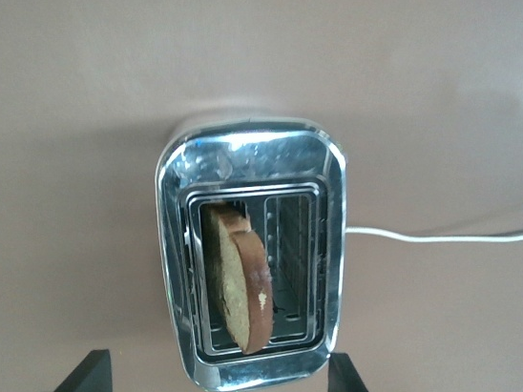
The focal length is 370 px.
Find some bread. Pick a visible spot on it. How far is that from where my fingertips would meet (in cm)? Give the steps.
Where the fingertips would meet: at (224, 361), depth ~ 16.4 cm
Bread: at (239, 278), depth ~ 27.0 cm
Ahead = object depth - fingertip depth = 27.0 - 16.4 = 10.6 cm
Right of the fingertips ~ 0.4 cm
Down from the fingertips ~ -2.2 cm
Total distance = sqrt(ahead**2 + right**2 + down**2) = sqrt(10.6**2 + 0.4**2 + (-2.2)**2) = 10.8 cm
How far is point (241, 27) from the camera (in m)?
0.413
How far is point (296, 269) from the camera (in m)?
0.373
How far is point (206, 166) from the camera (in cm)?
27.5
